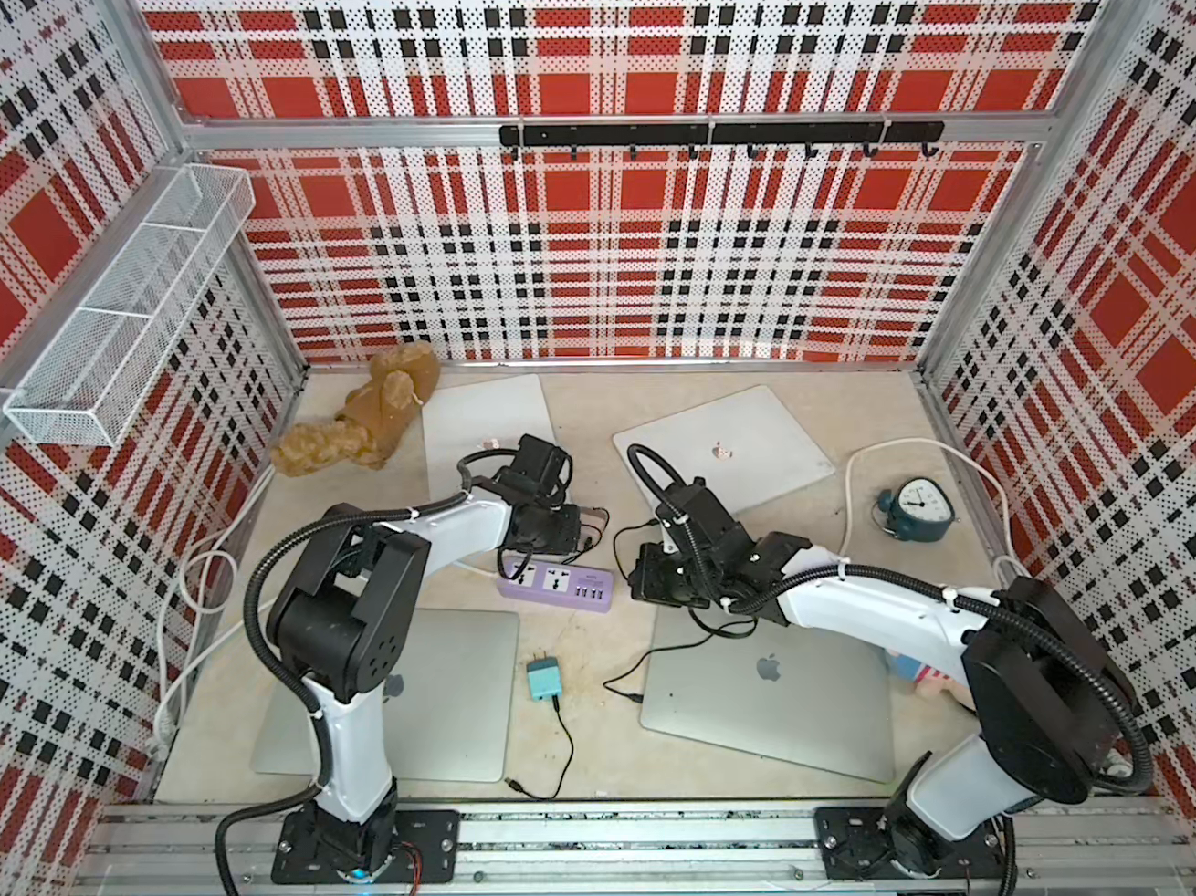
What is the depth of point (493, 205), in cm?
103.2
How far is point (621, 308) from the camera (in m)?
1.21
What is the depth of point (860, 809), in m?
0.77
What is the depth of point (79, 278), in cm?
73.3
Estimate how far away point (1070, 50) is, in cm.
85.4
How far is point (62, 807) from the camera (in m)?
0.72
